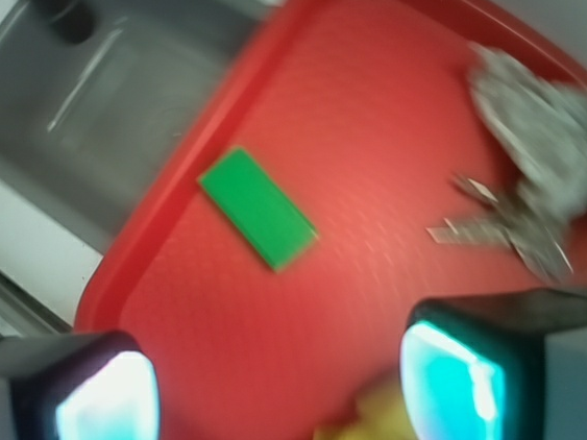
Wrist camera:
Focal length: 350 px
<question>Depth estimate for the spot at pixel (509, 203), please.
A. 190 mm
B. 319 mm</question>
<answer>A</answer>
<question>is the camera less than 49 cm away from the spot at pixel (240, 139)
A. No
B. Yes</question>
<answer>B</answer>
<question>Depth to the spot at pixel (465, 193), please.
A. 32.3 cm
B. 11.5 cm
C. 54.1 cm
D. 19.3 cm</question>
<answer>D</answer>
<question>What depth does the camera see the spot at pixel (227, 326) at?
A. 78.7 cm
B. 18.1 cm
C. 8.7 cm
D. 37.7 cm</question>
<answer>B</answer>
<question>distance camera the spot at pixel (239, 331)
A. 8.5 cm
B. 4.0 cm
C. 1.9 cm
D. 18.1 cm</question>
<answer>D</answer>
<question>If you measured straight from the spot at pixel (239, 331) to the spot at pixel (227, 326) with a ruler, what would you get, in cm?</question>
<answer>0.7 cm</answer>
